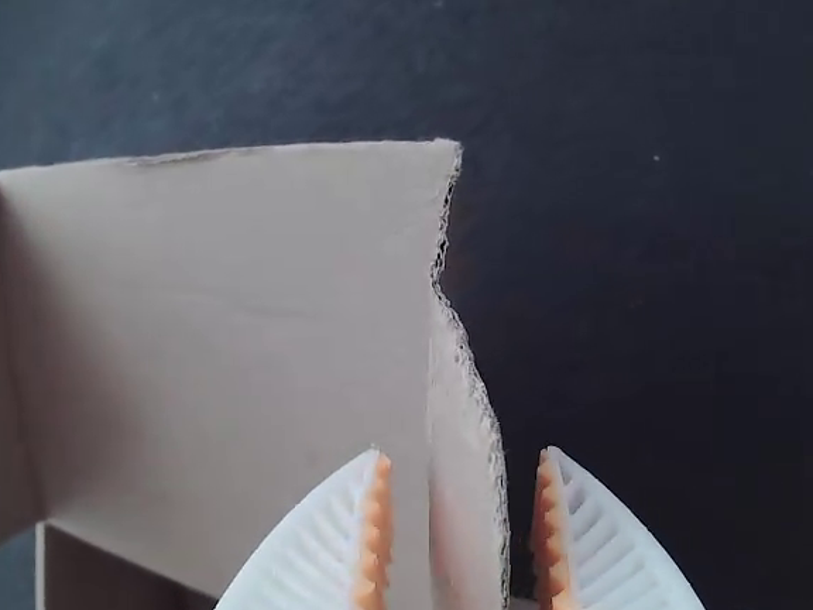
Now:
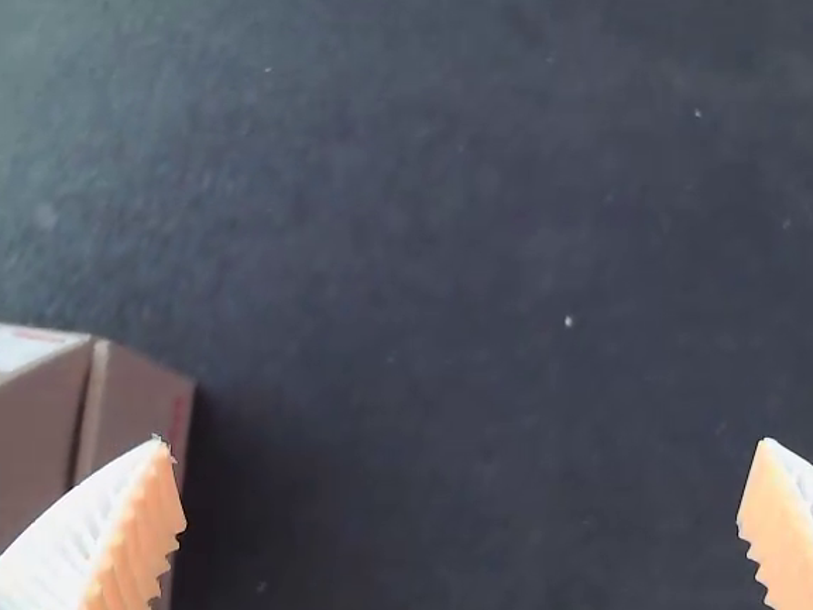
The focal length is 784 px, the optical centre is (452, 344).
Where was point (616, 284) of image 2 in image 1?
out of view
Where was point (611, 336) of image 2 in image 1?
out of view
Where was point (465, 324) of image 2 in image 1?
out of view
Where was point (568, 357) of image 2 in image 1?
out of view
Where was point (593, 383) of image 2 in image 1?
out of view
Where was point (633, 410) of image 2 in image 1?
out of view
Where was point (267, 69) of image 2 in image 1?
[654, 159]
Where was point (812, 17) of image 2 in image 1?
out of view
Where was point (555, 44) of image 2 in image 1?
out of view
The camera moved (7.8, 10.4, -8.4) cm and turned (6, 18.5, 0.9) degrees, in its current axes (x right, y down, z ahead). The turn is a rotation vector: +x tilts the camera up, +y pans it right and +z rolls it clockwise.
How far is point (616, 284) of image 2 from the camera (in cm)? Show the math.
In image 1: out of view, so can't triangulate
Depth by eye ~ 33.3 cm
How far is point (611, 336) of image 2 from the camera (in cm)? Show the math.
In image 1: out of view, so can't triangulate
Depth by eye ~ 32.7 cm
